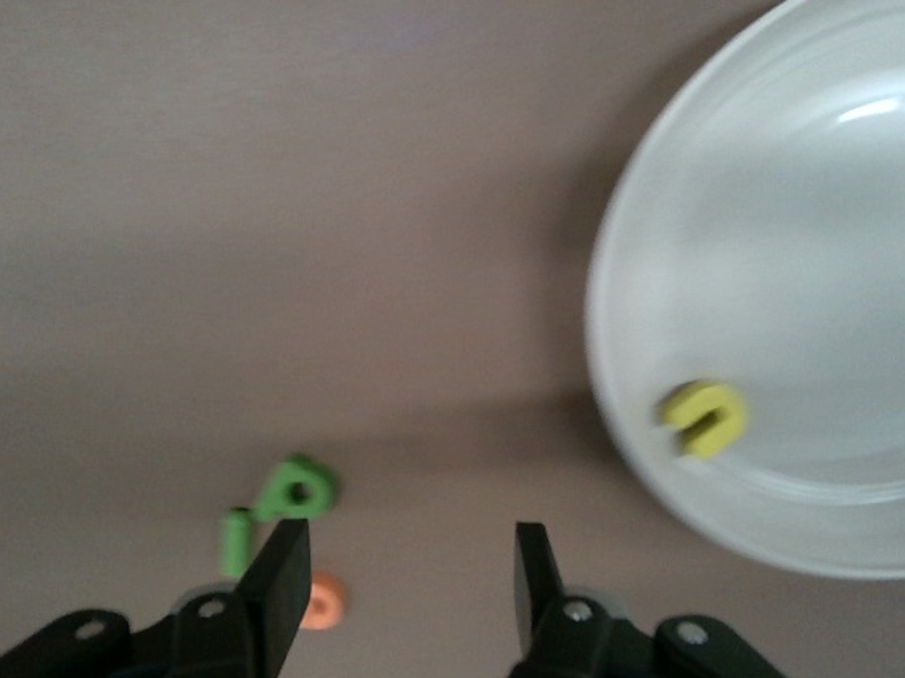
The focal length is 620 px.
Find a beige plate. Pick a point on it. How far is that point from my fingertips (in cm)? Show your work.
Where the fingertips would meet: pixel (414, 555), depth ≈ 16.4 cm
Beige plate: pixel (838, 262), depth ≈ 20.5 cm
Forward = object depth - fingertip depth = 20.5 - 16.4 = 4.1 cm
Right of the fingertips ≈ 13.8 cm
Down from the fingertips ≈ -8.2 cm
Distance = √(forward² + right² + down²) = √(4.1² + 13.8² + (-8.2)²) = 16.6 cm
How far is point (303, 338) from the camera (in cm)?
23.3
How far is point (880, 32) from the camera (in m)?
0.178
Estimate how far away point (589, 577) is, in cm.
25.5
